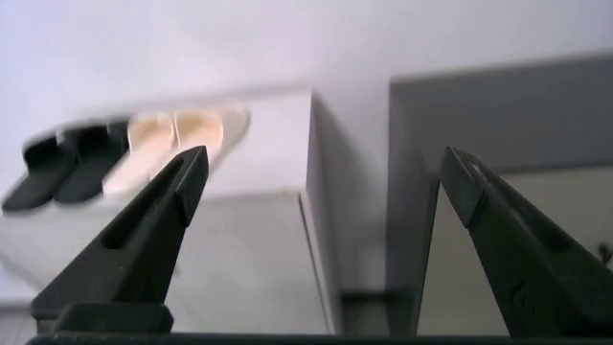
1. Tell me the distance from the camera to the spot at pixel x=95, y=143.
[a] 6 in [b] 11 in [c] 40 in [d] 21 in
d
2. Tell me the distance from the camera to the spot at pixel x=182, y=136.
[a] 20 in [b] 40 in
a
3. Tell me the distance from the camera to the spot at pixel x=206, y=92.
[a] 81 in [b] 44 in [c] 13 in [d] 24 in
d
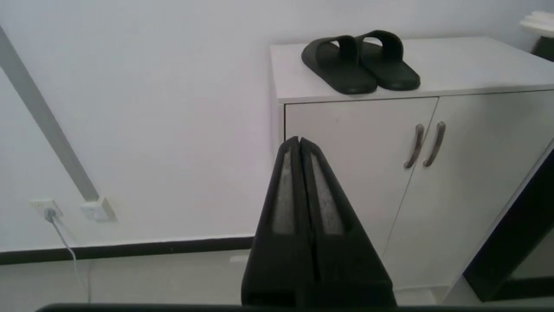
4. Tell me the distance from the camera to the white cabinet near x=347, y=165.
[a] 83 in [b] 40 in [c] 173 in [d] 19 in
d
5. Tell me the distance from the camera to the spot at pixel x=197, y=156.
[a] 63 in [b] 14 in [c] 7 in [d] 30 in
d
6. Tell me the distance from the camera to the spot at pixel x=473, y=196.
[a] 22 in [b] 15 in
a
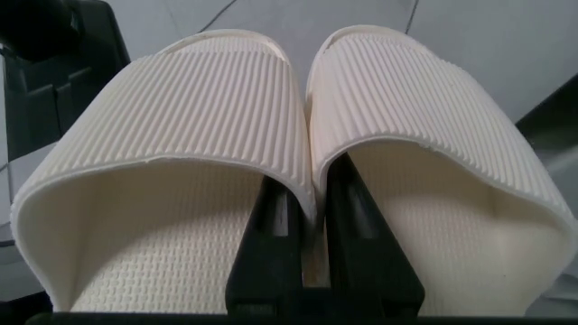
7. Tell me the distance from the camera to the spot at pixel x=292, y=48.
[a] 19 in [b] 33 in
b
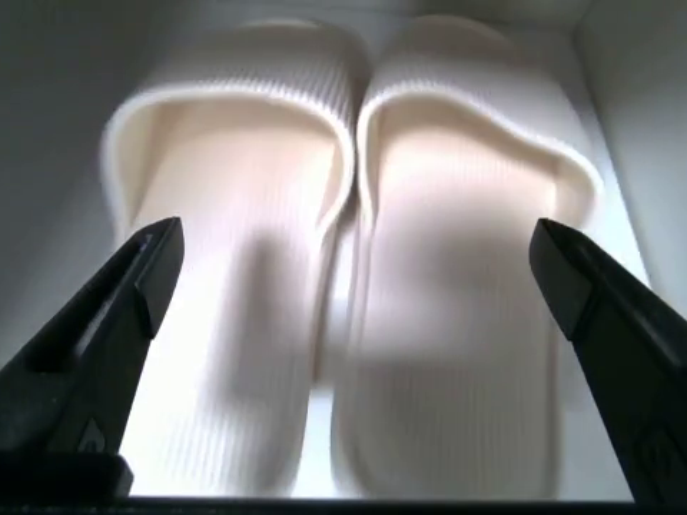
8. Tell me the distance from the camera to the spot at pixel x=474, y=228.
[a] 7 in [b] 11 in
a
